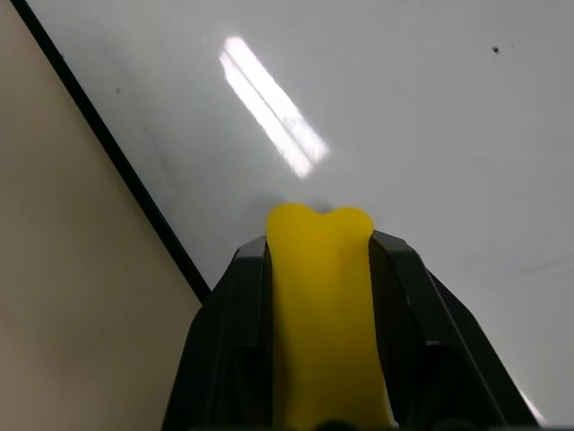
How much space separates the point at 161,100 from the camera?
0.388ft

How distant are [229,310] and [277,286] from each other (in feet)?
0.078

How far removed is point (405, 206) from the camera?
4.71 inches

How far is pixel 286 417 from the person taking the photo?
0.256ft

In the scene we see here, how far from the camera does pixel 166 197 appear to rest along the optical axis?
0.115m

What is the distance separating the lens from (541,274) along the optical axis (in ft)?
0.377

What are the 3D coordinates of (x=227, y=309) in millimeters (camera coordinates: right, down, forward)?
(-11, 18, 68)

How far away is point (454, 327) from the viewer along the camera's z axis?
2.53 inches

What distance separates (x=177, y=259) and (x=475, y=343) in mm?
83

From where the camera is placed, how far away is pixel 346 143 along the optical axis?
12.1cm

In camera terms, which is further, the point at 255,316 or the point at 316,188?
the point at 316,188

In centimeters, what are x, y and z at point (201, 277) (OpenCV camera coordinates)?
(-2.6, 1.9, 11.1)

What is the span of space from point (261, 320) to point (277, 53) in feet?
0.310

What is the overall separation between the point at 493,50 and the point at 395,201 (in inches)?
2.70

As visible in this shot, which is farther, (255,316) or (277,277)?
(277,277)

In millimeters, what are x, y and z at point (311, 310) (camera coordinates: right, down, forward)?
(7, 23, 86)

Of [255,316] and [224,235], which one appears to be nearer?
[255,316]

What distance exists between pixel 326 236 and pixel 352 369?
33mm

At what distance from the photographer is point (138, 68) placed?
0.390 ft

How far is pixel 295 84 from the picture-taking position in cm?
12.2
